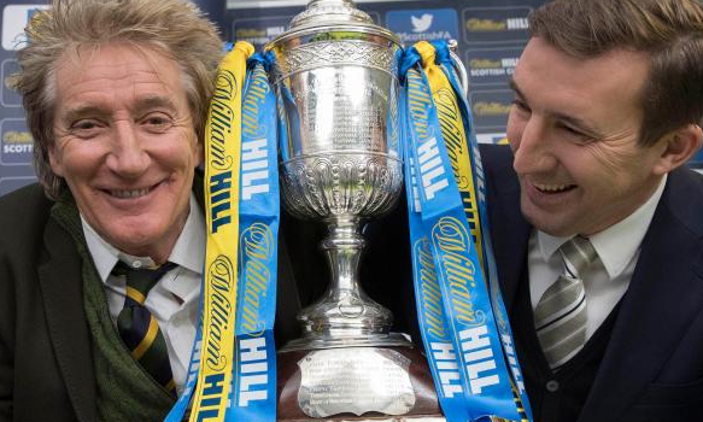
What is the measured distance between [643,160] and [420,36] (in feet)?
6.24

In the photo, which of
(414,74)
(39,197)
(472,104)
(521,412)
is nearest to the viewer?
(521,412)

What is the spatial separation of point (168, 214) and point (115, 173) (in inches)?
2.8

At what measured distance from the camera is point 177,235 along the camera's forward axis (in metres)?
0.96

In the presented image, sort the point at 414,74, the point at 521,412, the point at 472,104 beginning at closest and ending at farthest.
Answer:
the point at 521,412, the point at 414,74, the point at 472,104

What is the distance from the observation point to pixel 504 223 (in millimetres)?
1063

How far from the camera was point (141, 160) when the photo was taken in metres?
0.86

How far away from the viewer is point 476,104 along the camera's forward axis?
2827mm

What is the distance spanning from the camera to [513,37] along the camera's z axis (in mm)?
2884

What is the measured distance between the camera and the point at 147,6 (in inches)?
35.8

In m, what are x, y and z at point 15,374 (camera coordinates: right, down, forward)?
(-0.39, 0.19, 0.96)

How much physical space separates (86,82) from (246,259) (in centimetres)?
26

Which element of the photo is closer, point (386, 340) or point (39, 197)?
point (386, 340)

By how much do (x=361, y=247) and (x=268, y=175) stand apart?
0.37 feet

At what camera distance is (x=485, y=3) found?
114 inches

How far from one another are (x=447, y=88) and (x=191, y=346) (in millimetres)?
394

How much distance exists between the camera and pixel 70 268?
967 millimetres

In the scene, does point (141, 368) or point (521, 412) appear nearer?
point (521, 412)

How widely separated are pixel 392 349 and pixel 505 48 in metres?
2.28

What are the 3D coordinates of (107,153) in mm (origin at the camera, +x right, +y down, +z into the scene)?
(-252, -59, 875)

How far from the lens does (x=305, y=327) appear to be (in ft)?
2.61

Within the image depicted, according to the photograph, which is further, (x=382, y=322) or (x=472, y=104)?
(x=472, y=104)

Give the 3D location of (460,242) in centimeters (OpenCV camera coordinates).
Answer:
(10, 3, 81)
